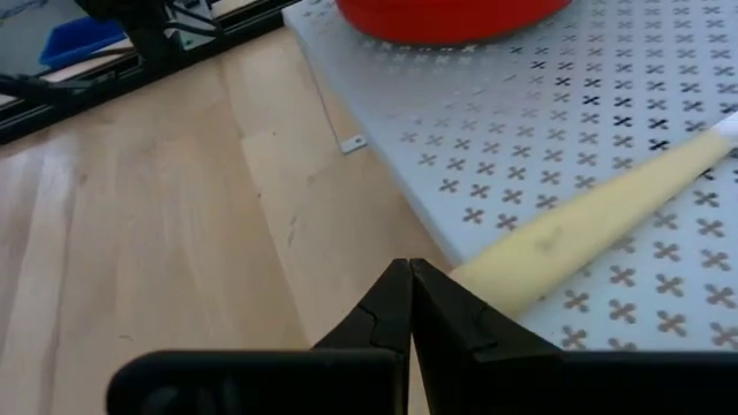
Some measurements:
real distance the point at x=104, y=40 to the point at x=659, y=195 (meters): 2.476
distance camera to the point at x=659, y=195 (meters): 0.112
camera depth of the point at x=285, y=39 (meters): 0.514
